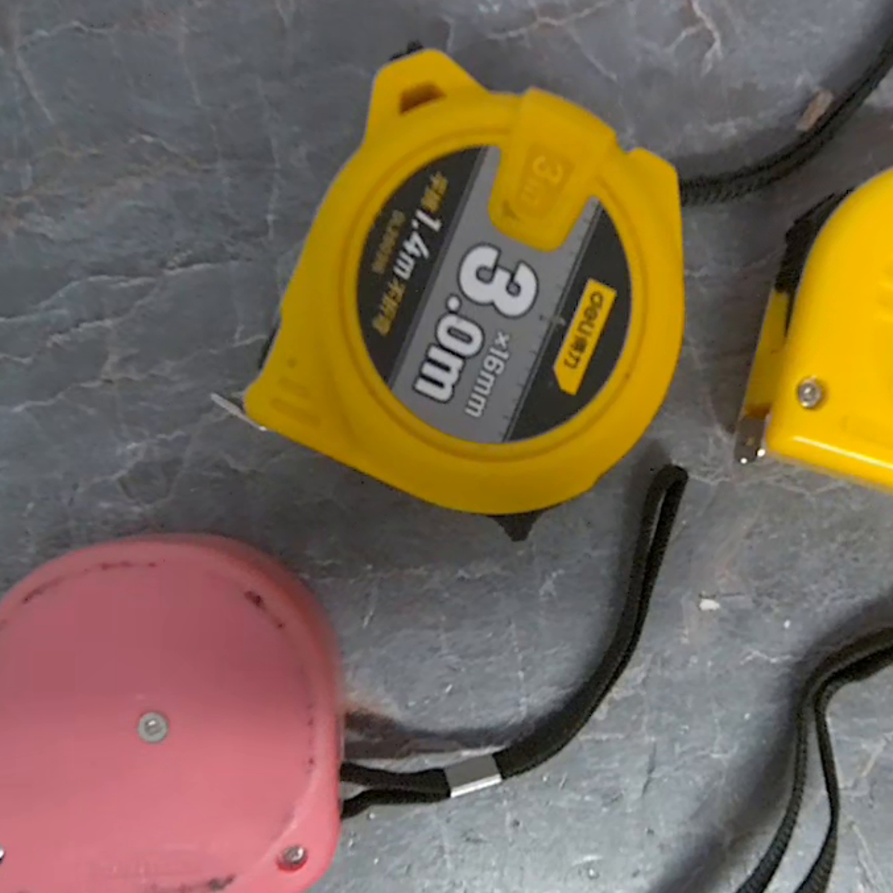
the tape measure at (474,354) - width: 57 millimetres.
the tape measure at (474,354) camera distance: 131 millimetres.
